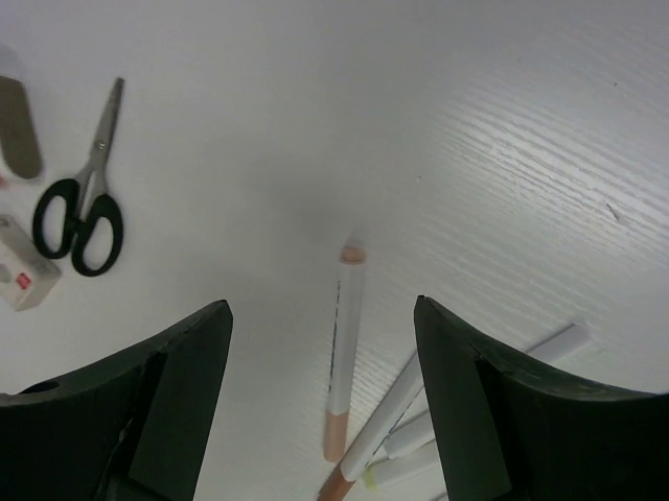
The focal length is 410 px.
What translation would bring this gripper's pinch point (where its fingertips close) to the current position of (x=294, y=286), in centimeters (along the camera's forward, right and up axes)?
(8.4, -1.9, 0.1)

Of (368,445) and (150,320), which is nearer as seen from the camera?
(368,445)

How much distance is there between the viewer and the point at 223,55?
223 millimetres

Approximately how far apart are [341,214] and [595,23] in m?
0.147

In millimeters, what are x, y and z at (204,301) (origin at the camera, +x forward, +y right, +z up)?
(246, -79, -28)

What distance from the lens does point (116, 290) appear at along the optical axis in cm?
25.8

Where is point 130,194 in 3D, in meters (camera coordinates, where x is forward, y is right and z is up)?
(0.247, -0.124, 0.035)

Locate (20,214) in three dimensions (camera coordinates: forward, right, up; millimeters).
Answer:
(266, -206, 26)

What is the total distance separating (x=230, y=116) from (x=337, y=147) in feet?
0.206

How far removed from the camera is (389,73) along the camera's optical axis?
20.7 centimetres

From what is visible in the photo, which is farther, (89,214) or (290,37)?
(89,214)

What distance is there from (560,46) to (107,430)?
225 millimetres

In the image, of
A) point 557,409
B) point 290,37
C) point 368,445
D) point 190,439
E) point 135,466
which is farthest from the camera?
point 368,445

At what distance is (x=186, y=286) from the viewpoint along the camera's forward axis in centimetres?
24.7

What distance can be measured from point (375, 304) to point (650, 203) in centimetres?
13.9

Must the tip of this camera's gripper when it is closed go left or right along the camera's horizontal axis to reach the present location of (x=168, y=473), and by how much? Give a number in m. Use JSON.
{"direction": "left", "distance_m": 0.033}

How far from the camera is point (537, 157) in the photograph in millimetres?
198

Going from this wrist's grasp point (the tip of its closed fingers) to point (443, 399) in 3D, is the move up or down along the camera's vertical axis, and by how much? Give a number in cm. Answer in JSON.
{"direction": "down", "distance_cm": 2.0}

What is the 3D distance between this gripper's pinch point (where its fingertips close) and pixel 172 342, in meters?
0.060

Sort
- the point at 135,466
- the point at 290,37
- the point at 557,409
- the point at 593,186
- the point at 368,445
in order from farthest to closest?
1. the point at 368,445
2. the point at 290,37
3. the point at 593,186
4. the point at 135,466
5. the point at 557,409

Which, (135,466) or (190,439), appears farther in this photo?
(190,439)

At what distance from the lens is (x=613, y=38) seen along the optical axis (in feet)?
0.606

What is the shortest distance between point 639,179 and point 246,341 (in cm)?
21.9

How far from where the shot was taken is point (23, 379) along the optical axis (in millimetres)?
284

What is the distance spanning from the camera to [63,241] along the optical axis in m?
0.255

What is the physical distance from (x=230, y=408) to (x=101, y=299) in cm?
10.8

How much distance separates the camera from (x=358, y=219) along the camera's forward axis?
0.220 m
